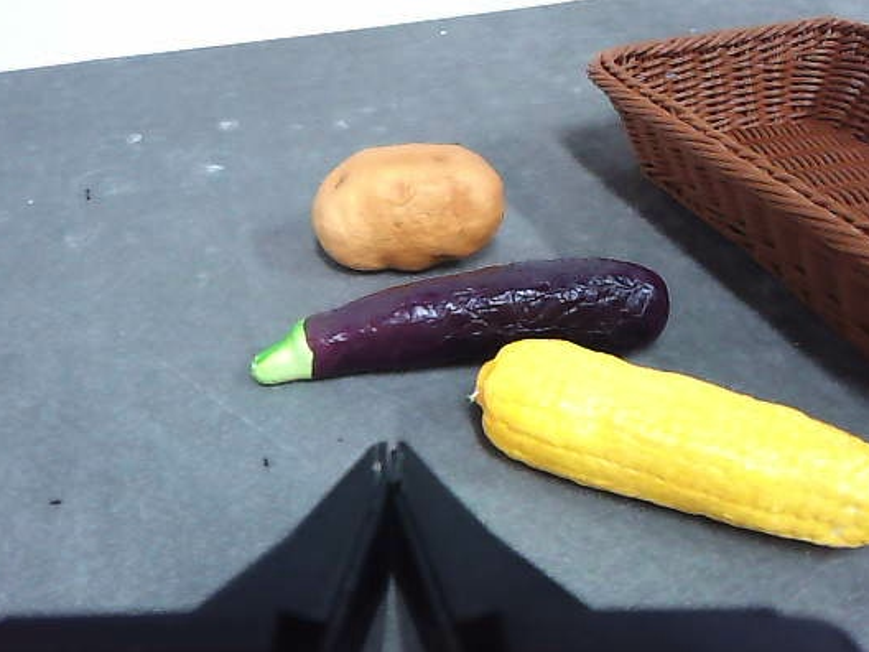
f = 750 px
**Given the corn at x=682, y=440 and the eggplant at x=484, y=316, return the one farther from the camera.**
That would be the eggplant.

